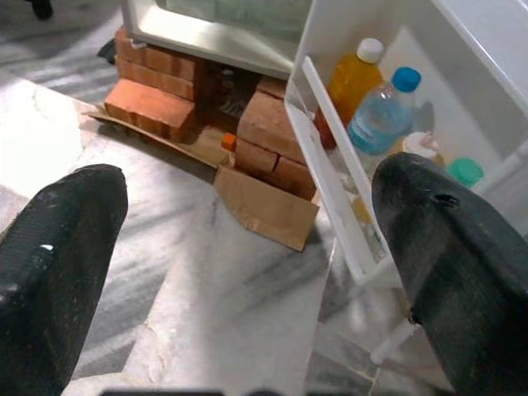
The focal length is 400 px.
Suppose a pointer is wrongly resting on the bricks @ (154, 94) instead of the orange juice bottle @ (349, 86). To fix it, should it slide left or right in the picture?
Answer:
Right.
After spinning the image a half circle, would the orange juice bottle @ (349, 86) lie right or left of centre?
Answer:
Left.
Which of the bricks @ (154, 94) or the orange juice bottle @ (349, 86) could the wrist camera touch with a longer straight move?
Answer:
The bricks.
